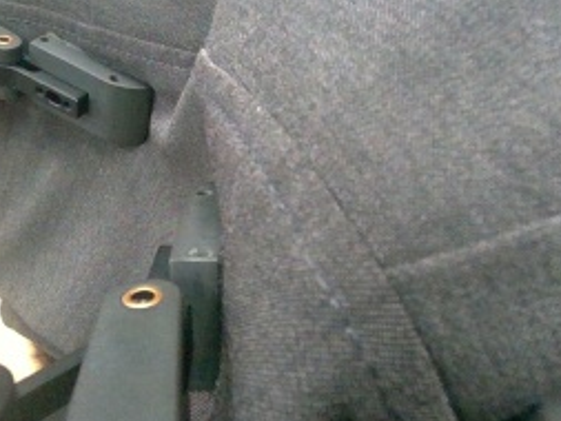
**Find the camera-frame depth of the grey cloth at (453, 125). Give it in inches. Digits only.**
2.5

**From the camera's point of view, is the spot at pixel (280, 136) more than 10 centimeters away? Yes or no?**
no

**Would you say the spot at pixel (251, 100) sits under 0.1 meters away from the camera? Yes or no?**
yes

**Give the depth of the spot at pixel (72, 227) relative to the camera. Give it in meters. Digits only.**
0.186

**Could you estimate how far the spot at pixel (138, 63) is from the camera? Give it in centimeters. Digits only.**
15.0

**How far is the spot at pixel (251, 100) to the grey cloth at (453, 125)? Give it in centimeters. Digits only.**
3.4

